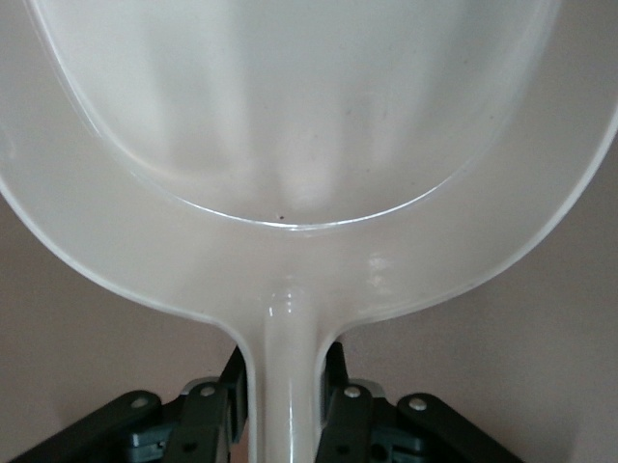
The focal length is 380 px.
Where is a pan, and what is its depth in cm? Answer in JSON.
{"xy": [309, 144], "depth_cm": 16.6}
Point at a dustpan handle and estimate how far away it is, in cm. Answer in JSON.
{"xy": [287, 348], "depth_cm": 13.5}
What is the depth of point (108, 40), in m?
0.153
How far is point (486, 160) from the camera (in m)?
0.156
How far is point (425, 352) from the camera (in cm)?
21.2
